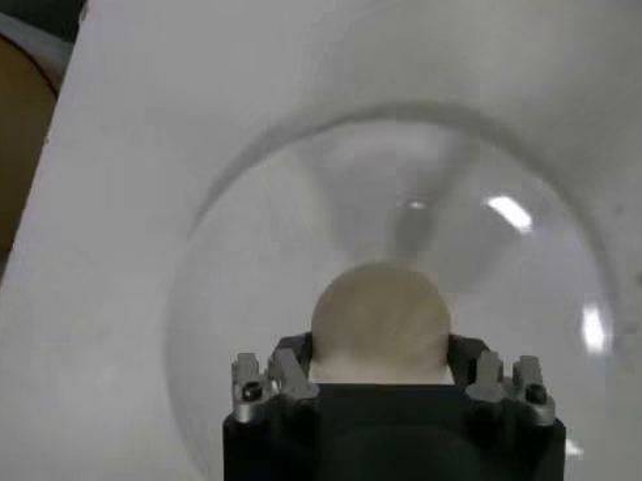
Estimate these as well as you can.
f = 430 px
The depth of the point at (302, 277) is 31 cm.
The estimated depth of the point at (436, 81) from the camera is 28 cm.
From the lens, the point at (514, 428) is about 14 cm away.
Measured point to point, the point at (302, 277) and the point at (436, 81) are 16 cm apart.
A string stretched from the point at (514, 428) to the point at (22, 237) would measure 33 cm.
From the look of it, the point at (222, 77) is 29 cm from the camera.
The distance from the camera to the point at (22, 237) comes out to 32 cm.
